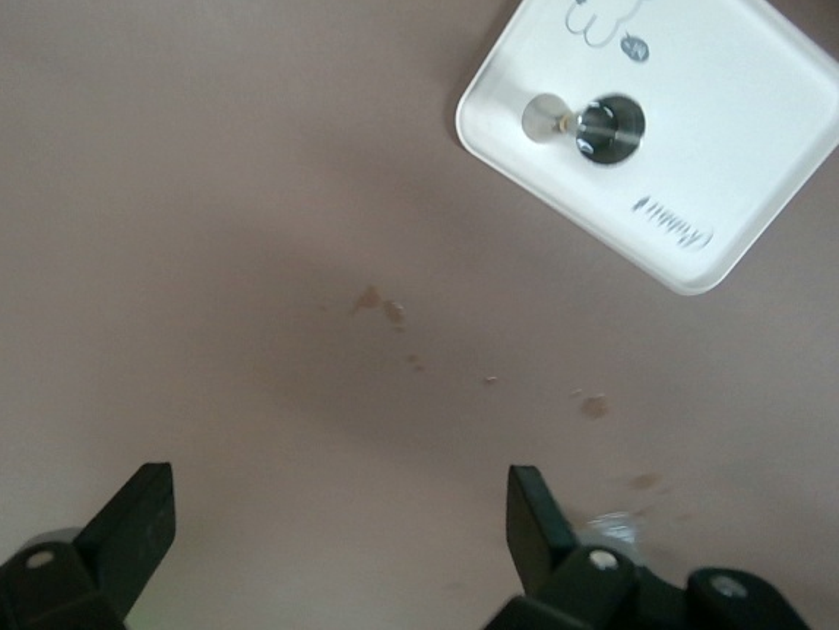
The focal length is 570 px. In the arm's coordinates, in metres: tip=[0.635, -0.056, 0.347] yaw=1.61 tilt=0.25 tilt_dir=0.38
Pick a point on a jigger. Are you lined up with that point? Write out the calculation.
Jigger: pixel (592, 126)
Spot straight below the gripper: (328, 228)
Gap right in the picture ≈ 0.178 m
Gap up in the picture ≈ 0.088 m
Picture right, in the arm's axes = (cos(yaw), sin(yaw)) = (cos(1.61), sin(1.61)) = (-0.039, 0.999)
Picture up, in the arm's axes = (-sin(yaw), cos(yaw)) = (-0.999, -0.039)
Move = gap right · picture right + gap up · picture up = 0.178 · (-0.039, 0.999) + 0.088 · (-0.999, -0.039) = (-0.095, 0.174) m
Goal = tip + move = (0.635, -0.056) + (-0.095, 0.174) = (0.540, 0.118) m
Distance to move = √((-0.095)² + 0.174²) = 0.198 m
Lined up (within 0.02 m)? 0.198 ≥ 0.02, so no
